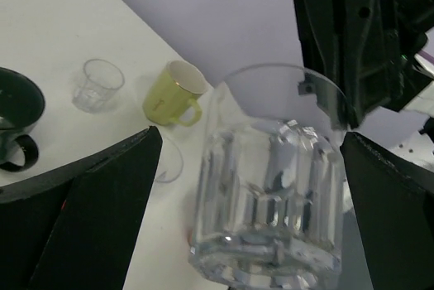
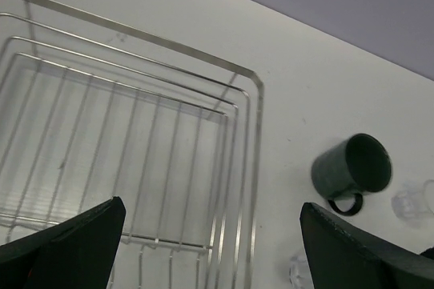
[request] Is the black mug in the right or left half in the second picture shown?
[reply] Right
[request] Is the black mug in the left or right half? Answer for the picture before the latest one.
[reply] Left
